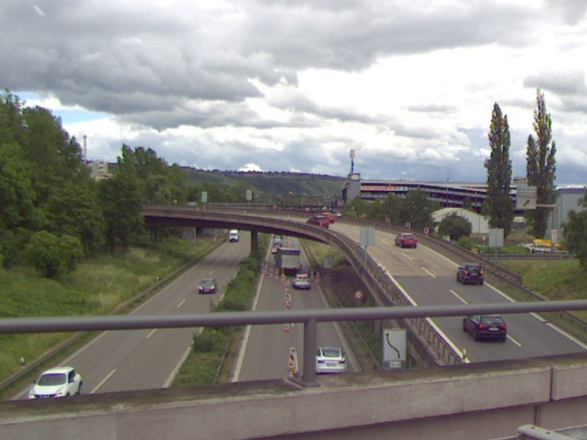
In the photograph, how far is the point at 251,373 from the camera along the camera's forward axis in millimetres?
45990

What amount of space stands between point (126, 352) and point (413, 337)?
21.4 meters

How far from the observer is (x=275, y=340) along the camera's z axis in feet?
187

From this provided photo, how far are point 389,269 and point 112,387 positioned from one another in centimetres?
2955

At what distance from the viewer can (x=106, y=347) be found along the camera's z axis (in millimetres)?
54794

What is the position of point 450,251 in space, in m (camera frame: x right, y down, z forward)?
(15.69, 3.06, 78.52)

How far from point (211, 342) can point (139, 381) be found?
6427 mm

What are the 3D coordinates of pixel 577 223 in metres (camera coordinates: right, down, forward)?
(17.61, 0.21, 48.18)

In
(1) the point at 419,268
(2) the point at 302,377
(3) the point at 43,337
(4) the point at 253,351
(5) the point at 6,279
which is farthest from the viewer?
(5) the point at 6,279

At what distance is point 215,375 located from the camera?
43604 mm

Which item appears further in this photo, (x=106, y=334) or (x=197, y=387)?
(x=106, y=334)

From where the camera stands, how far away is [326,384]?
1710 inches

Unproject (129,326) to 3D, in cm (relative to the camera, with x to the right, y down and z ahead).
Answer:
(-1224, 790, 6376)

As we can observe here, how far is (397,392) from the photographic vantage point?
40.7m

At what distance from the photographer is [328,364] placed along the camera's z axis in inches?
1828

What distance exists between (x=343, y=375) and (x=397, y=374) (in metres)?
4.13

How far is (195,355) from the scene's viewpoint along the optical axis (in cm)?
4634

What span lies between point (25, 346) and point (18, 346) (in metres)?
0.99

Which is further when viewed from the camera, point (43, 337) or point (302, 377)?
point (43, 337)

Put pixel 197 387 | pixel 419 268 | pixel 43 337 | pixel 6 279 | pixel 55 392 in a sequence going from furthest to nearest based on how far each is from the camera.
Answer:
pixel 6 279 → pixel 419 268 → pixel 43 337 → pixel 55 392 → pixel 197 387

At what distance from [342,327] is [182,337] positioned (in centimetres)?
1278

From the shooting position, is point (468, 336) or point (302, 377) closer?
point (468, 336)

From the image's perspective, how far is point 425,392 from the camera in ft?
119
